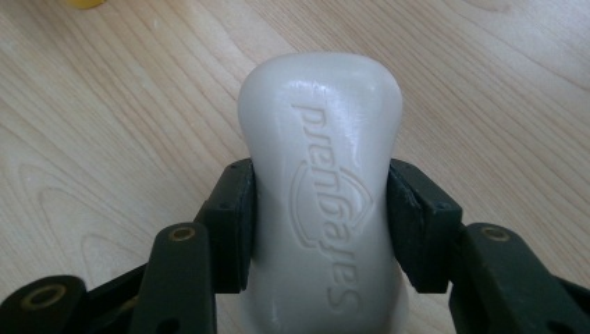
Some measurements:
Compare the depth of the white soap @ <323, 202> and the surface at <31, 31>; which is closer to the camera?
The white soap @ <323, 202>
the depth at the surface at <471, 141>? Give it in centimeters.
14.4 cm
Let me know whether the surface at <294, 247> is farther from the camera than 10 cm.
No
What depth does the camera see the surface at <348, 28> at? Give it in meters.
0.151 m
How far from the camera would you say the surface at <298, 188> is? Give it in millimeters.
86 mm
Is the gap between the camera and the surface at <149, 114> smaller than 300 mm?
Yes
